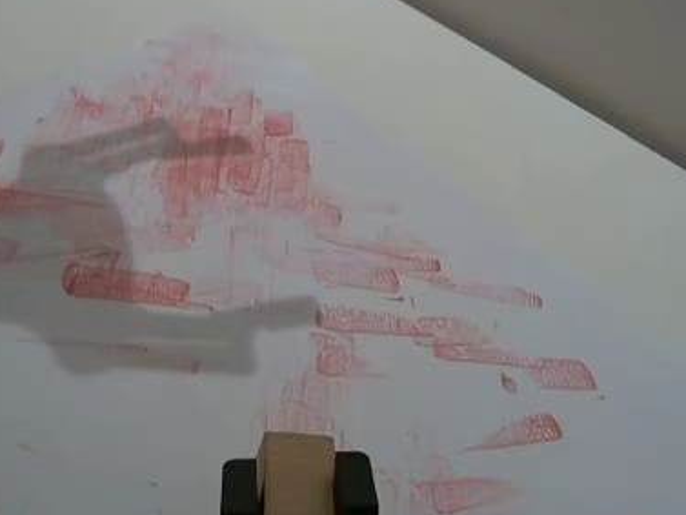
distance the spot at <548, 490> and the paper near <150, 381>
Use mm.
Approximately 137 millimeters.
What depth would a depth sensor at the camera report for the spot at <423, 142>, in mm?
Its depth is about 315 millimeters.
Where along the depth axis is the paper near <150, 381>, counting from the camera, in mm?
About 239 millimeters from the camera.
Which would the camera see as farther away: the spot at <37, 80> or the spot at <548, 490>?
The spot at <37, 80> is deeper.
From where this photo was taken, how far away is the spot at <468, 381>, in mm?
Roughly 255 millimeters.
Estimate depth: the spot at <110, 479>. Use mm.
About 219 millimeters.
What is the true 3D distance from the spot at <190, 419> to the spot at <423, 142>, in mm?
Estimated: 156 millimeters.
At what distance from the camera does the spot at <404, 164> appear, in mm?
307 millimeters from the camera.
